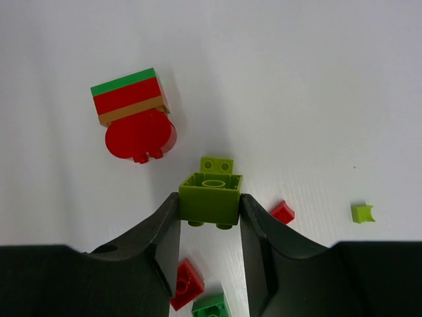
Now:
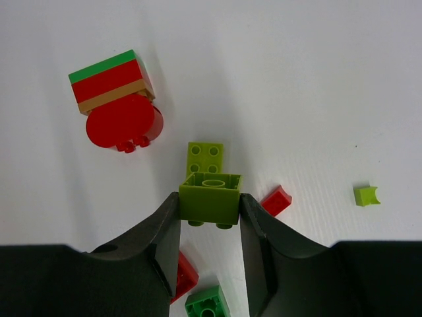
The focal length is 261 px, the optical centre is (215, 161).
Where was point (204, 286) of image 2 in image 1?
[209, 293]
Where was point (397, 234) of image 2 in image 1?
hidden
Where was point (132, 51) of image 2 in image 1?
[152, 69]
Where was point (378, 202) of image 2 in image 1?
[373, 220]
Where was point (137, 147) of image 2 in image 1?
[151, 158]
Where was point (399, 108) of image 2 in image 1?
[394, 134]
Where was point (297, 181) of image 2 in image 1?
[300, 197]
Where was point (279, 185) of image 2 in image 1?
[283, 200]
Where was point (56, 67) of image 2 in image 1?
[76, 78]
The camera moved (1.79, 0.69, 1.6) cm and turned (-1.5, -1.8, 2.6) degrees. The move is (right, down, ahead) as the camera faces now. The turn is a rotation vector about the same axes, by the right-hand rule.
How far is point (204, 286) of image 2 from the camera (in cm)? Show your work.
Same point in image 1: (209, 293)
Lens distortion: small
Without the rotation = (209, 293) rotated by (1.5, 1.8, -2.6) degrees = (223, 284)
Disparity in x = 223 - 204 = 19 px
Pixels from centre = 223 - 215 = 8 px
Depth = (focal length * move right - pixels from centre * move ahead) / disparity = (261 * 1.79 - 8 * 1.6) / 19 = (467.19 - 12.8) / 19 = 454.39 / 19 = 23.9 cm
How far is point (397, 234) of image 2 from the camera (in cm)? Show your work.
Same point in image 1: hidden, so can't triangulate
Estimated depth: about 23.6 cm
